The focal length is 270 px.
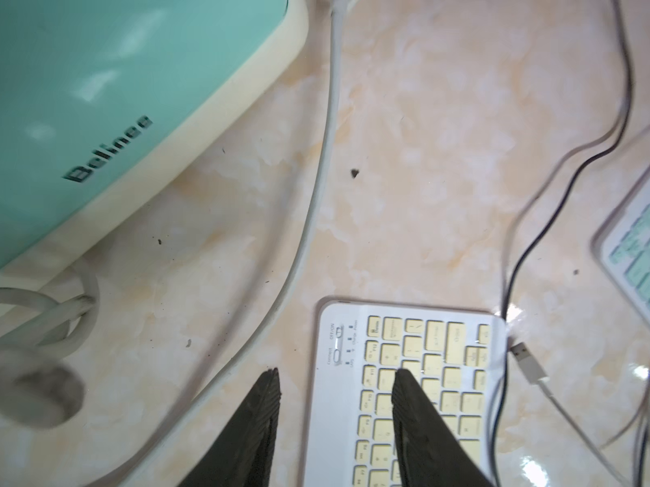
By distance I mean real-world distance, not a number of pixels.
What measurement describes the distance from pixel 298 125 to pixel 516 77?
18.9 centimetres

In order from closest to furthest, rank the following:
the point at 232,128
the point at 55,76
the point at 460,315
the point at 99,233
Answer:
the point at 55,76 < the point at 99,233 < the point at 232,128 < the point at 460,315

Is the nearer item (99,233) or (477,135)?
(99,233)

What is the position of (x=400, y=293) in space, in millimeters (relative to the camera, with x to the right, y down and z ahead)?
(58, 35, 208)

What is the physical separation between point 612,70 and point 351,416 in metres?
0.357

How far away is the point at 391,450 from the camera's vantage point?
0.676 feet

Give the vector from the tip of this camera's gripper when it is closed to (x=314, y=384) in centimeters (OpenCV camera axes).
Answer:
(-1.0, 4.6, 9.9)

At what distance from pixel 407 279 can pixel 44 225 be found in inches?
8.44

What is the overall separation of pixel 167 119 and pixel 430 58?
195 millimetres

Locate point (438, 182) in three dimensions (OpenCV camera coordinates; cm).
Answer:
(9.0, -4.6, 21.1)

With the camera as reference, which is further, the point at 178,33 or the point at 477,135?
the point at 477,135

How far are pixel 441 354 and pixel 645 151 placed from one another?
0.848 feet

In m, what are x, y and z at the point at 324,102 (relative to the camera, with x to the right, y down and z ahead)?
(0.000, -0.098, 0.199)

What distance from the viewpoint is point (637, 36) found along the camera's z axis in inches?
9.26

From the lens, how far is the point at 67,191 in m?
0.128

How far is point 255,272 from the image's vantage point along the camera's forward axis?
0.635 ft

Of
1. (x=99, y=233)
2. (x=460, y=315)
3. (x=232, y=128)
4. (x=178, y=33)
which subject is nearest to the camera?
(x=178, y=33)

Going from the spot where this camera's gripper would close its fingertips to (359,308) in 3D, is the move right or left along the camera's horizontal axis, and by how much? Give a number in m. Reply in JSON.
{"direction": "right", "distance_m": 0.023}

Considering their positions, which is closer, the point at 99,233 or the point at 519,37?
the point at 99,233

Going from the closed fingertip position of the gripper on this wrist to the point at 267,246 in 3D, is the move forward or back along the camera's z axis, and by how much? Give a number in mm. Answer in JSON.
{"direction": "forward", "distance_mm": 98}

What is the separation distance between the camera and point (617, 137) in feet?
0.764

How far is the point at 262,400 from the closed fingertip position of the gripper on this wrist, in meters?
0.028

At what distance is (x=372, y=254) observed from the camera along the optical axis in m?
0.205

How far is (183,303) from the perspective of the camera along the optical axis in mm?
188

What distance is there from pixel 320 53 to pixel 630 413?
0.387m

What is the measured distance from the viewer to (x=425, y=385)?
0.207 metres

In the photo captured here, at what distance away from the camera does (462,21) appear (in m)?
0.213
